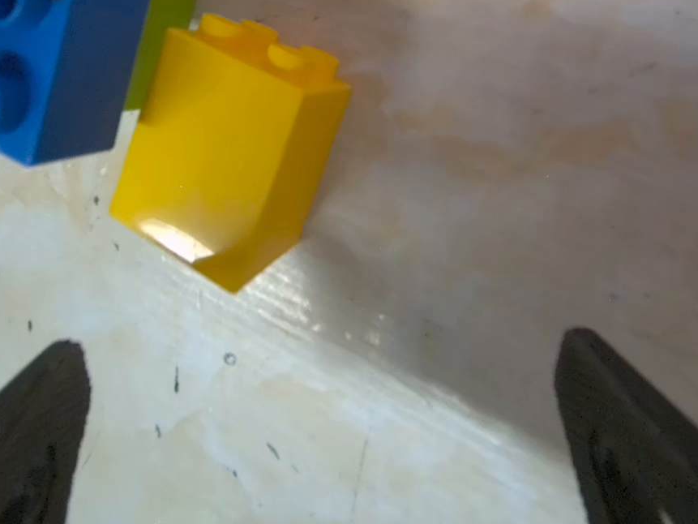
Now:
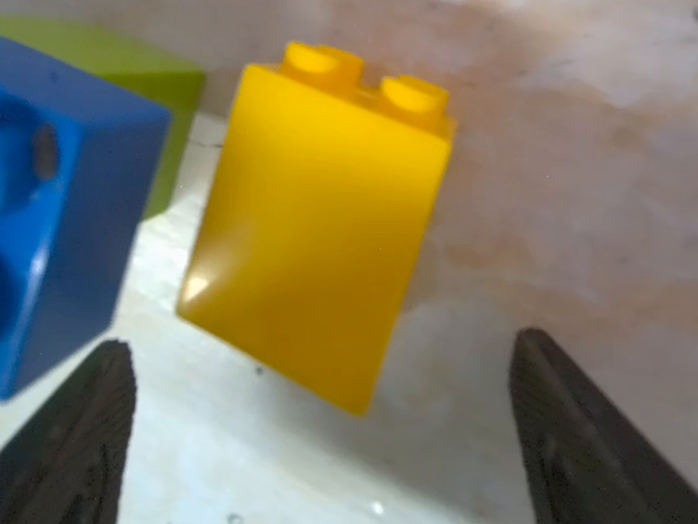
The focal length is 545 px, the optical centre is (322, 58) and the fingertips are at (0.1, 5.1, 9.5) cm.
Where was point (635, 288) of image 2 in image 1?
[546, 134]
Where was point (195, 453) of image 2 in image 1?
[195, 304]
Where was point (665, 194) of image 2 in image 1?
[569, 53]
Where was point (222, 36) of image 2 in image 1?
out of view
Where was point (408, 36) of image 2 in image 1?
out of view
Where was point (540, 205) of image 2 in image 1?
[467, 72]
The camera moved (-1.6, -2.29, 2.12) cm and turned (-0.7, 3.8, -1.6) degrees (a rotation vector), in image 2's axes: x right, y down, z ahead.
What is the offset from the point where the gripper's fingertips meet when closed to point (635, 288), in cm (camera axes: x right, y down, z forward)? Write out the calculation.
Match in image 1: (546, 134)
Lens distortion: small
Corrected for the turn = (546, 134) rotated by (0.7, -3.8, 1.6) degrees = (502, 131)
Parallax in y = 131 - 288 = -157 px
Pixels from centre = 131 - 58 = 73 px
Depth = (focal length · move down - pixels from centre · move ahead) / parallax = (545 · (-2.29) - 73 · 2.12) / (-157) = (-1248.05 - 154.76) / (-157) = -1402.81 / (-157) = 8.9 cm
Right of the camera ≈ 5.1 cm
Down from the camera ≈ 3.5 cm
From the fingertips = (right, down, depth) - fingertips = (5.1, 3.5, 8.9) - (0.1, 5.1, 9.5) = (5.0, -1.6, -0.6) cm
Would the fingertips close on that exact spot? no
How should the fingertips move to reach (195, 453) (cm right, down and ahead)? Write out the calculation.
Match in image 1: (195, 304)
Lens distortion: small
Corrected for the turn = (195, 304) rotated by (0.7, -3.8, 1.6) degrees = (150, 296)
Parallax in y = 296 - 453 = -157 px
Pixels from centre = 296 - 58 = 238 px
Depth = (focal length · move down - pixels from centre · move ahead) / parallax = (545 · (-2.29) - 238 · 2.12) / (-157) = (-1248.05 - 504.56) / (-157) = -1752.61 / (-157) = 11.2 cm
Right of the camera ≈ -2.6 cm
Down from the camera ≈ 7.6 cm
From the fingertips = (right, down, depth) - fingertips = (-2.6, 7.6, 11.2) - (0.1, 5.1, 9.5) = (-2.7, 2.5, 1.7) cm
Would the fingertips close on that exact spot? no
